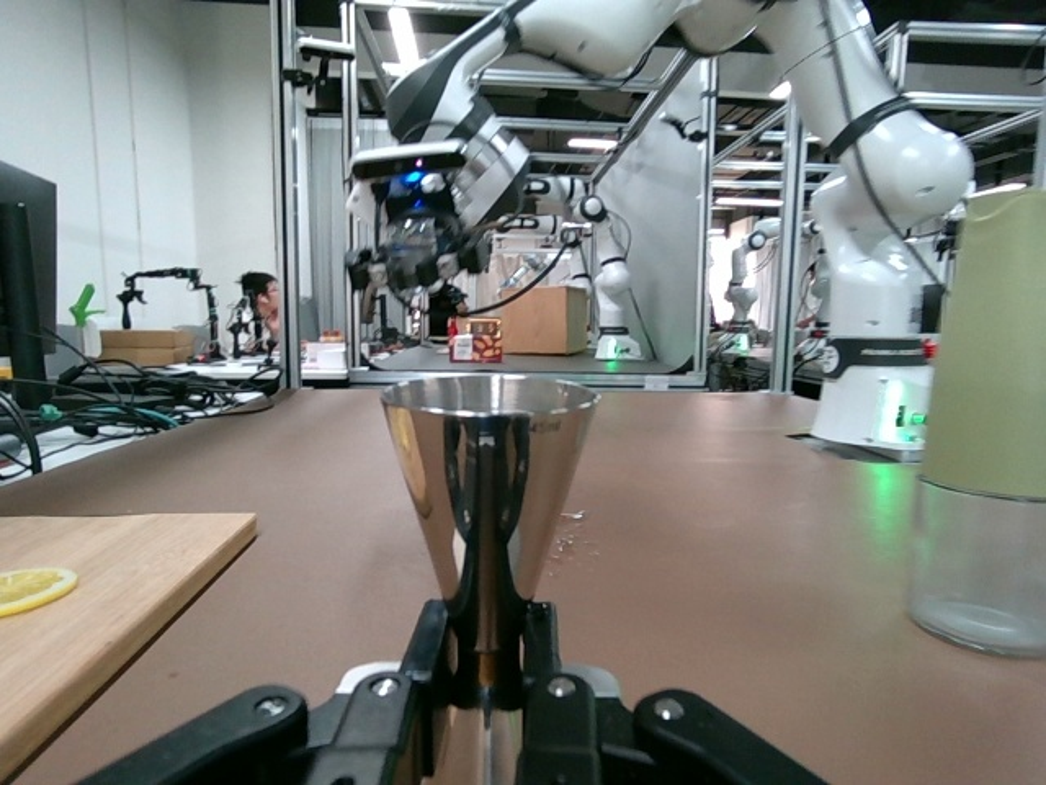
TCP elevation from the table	8.7 centimetres.
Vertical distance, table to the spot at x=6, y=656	1.8 centimetres.
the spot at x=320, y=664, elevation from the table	0.0 centimetres.
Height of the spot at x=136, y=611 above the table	1.7 centimetres.
